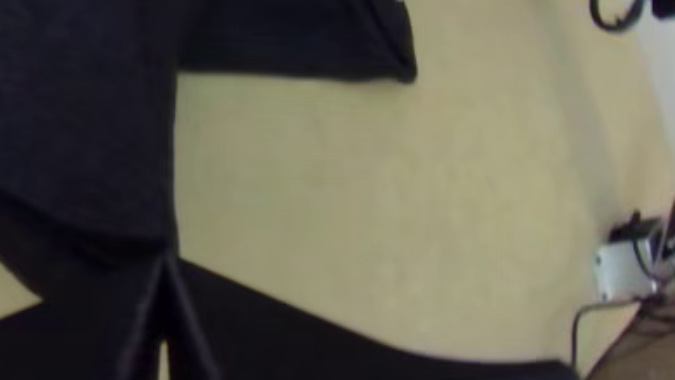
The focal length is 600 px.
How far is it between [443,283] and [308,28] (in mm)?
202

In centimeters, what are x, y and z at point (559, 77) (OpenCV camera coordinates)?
(23.3, -10.5, 57.8)

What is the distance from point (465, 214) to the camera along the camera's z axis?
45.1 centimetres

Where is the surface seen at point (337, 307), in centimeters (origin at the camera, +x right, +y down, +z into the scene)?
(0.2, 7.2, 36.6)

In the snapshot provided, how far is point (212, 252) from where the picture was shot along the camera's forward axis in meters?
0.318

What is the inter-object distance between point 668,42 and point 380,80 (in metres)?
0.692

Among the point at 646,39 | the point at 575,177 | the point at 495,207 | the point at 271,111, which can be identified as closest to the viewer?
the point at 271,111

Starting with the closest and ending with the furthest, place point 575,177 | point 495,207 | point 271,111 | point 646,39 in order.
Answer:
1. point 271,111
2. point 495,207
3. point 575,177
4. point 646,39

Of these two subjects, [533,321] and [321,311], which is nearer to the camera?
[321,311]

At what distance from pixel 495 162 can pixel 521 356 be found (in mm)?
164

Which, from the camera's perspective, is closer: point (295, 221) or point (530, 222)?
point (295, 221)

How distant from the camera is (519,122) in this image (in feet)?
1.690

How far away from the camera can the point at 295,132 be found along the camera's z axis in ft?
1.188

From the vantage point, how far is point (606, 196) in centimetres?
61.0

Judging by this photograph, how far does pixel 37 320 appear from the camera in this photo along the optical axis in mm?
64

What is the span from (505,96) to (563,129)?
0.321 ft

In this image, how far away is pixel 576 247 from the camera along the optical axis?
1.821 ft

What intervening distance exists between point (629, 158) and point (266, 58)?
0.511 m

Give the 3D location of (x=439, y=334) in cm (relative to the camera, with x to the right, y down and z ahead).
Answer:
(7.7, 10.3, 42.0)

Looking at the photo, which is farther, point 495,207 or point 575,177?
point 575,177

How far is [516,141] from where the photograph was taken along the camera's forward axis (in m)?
0.509

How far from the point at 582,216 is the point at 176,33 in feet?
1.454

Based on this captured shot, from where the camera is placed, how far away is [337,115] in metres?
0.385
